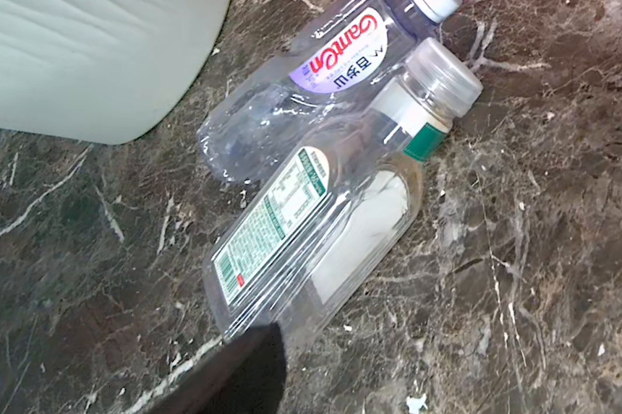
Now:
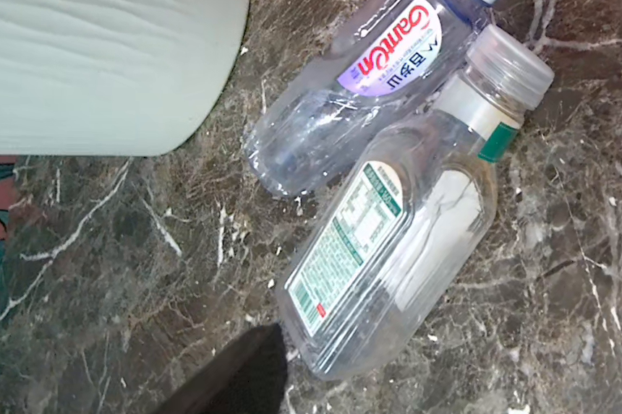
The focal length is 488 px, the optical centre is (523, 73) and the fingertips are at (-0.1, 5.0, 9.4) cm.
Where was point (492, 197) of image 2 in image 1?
[418, 197]
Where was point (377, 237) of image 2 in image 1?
[300, 214]
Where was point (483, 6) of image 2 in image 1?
[431, 24]
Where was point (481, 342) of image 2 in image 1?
[391, 333]
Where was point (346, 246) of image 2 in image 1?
[272, 221]
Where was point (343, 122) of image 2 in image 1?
[291, 116]
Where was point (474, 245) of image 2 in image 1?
[395, 240]
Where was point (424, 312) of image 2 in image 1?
[341, 301]
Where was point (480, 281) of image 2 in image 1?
[397, 275]
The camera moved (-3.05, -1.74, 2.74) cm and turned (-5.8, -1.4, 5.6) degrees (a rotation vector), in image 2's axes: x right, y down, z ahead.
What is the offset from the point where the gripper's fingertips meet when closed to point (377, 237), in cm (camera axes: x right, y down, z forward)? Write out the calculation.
Same point in image 1: (300, 214)
Lens distortion: small
Without the rotation = (300, 214) rotated by (5.8, 1.4, -5.6) degrees = (332, 180)
Shift in y = 180 - 237 = -57 px
Pixels from centre = 180 - 73 = 107 px
Depth = (focal length · move down - pixels from centre · move ahead) / shift = (488 · (-1.74) - 107 · 2.74) / (-57) = (-849.12 - 293.18) / (-57) = -1142.3 / (-57) = 20.0 cm
Right of the camera ≈ -6.0 cm
Down from the camera ≈ 6.3 cm
Offset = (right, down, depth) - fingertips = (-6.0, 6.3, 20.0) - (-0.1, 5.0, 9.4) = (-5.9, 1.3, 10.6) cm
Between the fingers? no
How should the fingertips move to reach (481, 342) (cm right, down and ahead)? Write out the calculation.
Same point in image 1: (391, 333)
Lens distortion: small
Without the rotation = (391, 333) rotated by (5.8, 1.4, -5.6) degrees = (432, 282)
Shift in y = 282 - 342 = -60 px
Pixels from centre = 282 - 73 = 209 px
Depth = (focal length · move down - pixels from centre · move ahead) / shift = (488 · (-1.74) - 209 · 2.74) / (-60) = (-849.12 - 572.66) / (-60) = -1421.78 / (-60) = 23.7 cm
Right of the camera ≈ -2.0 cm
Down from the camera ≈ 12.2 cm
Offset = (right, down, depth) - fingertips = (-2.0, 12.2, 23.7) - (-0.1, 5.0, 9.4) = (-1.9, 7.2, 14.3) cm
Between the fingers? no
